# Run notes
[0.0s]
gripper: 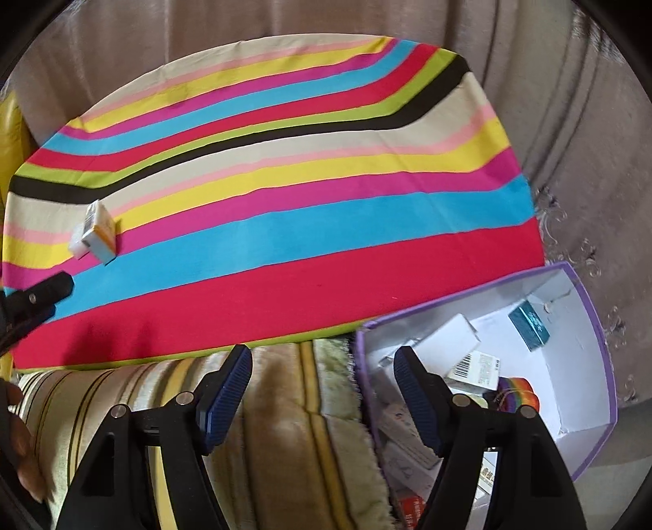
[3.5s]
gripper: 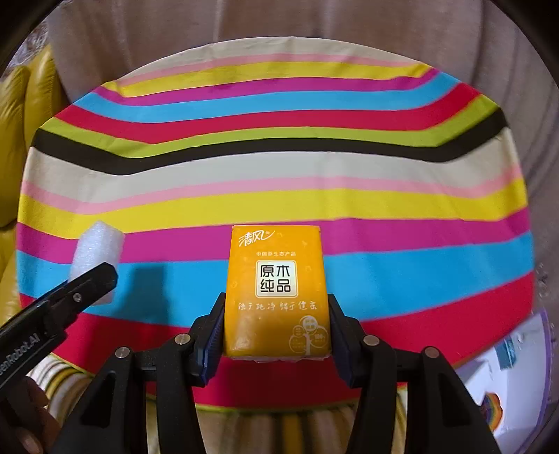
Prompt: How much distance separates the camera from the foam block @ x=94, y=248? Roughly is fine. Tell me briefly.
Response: Somewhere near 11 cm.

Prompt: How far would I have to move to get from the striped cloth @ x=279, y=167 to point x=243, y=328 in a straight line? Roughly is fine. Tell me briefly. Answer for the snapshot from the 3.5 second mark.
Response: Straight line: 22 cm.

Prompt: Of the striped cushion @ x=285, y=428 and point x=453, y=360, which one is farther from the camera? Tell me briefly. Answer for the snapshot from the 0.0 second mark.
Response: It's point x=453, y=360.

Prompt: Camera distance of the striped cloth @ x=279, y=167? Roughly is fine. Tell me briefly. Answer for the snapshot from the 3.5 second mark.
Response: Roughly 26 cm from the viewpoint.

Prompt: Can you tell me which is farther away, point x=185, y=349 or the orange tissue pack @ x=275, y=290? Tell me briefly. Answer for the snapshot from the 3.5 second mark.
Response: Looks like the orange tissue pack @ x=275, y=290.

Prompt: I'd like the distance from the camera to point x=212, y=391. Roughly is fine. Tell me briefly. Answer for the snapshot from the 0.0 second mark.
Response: Roughly 8 cm from the viewpoint.

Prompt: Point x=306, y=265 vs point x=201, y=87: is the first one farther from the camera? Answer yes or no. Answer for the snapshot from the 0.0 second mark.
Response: No

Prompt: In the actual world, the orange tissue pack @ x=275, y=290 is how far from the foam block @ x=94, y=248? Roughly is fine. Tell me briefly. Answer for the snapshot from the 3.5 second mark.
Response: approx 12 cm

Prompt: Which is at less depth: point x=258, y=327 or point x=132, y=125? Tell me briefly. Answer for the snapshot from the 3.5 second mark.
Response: Point x=258, y=327, it seems.

